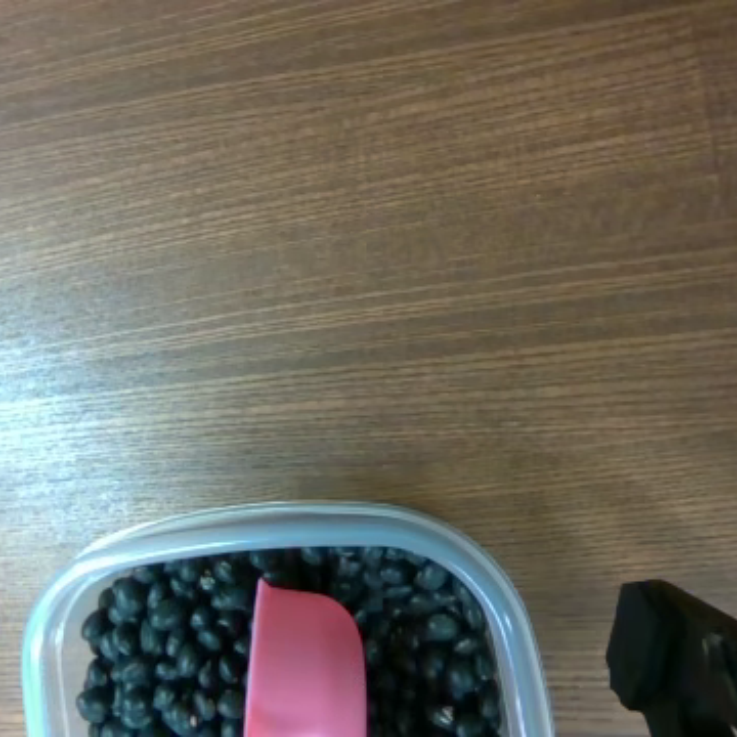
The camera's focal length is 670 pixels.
Q: Distance from the jaw tips to the black beads located at (154,625) along the approach axis?
A: approx. 8.8cm
Q: In the direction the gripper is pointing, how far off is the pink scoop located at (301,656)?
A: approx. 6.7cm
Q: Please say if the black beads located at (154,625) is on the left or right of the tool.
A: left
Q: I'm the arm. In my wrist camera, how far is the pink scoop located at (301,656) above or below where I'm pointing?
A: down 8.4cm
Q: side-to-side offset of the pink scoop located at (301,656) from fingertips
A: left 0.3cm
